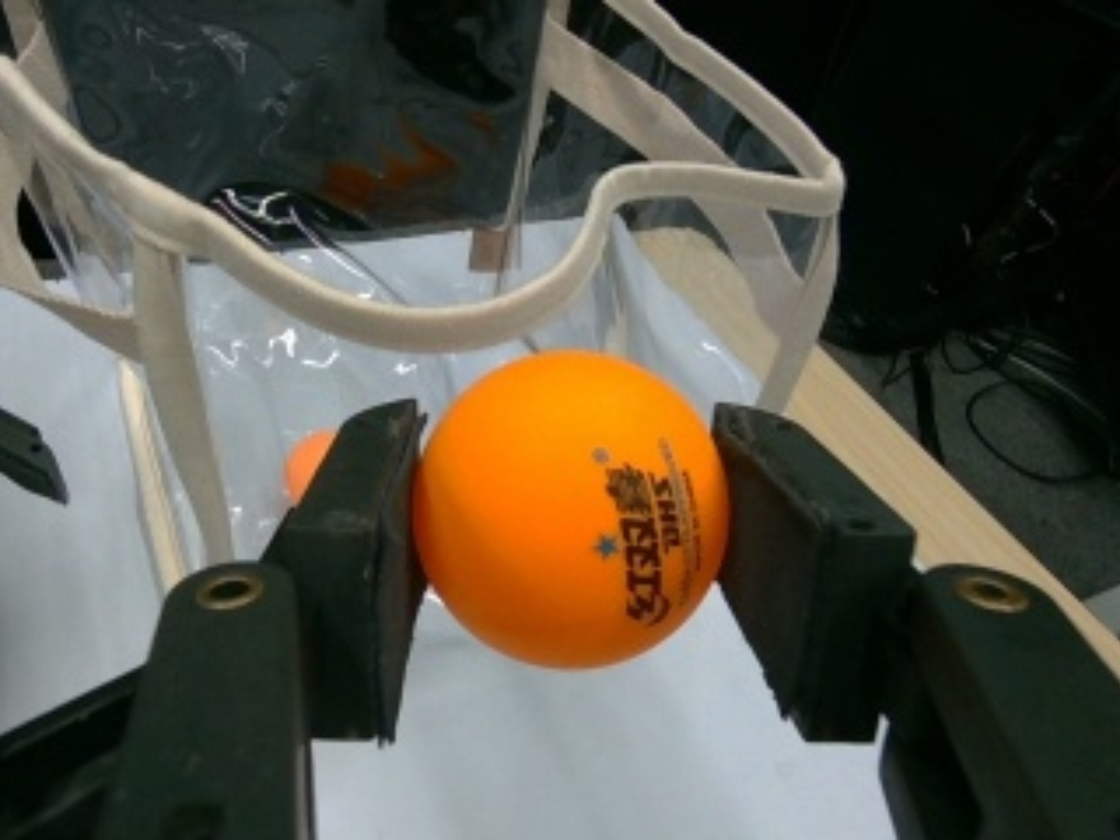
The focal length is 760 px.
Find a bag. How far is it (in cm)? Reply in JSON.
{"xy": [372, 197], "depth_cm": 43.3}
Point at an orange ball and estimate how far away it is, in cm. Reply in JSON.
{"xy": [568, 491], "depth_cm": 8.2}
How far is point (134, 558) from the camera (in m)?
0.320
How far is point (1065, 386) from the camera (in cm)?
158.1
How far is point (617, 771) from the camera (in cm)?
29.2
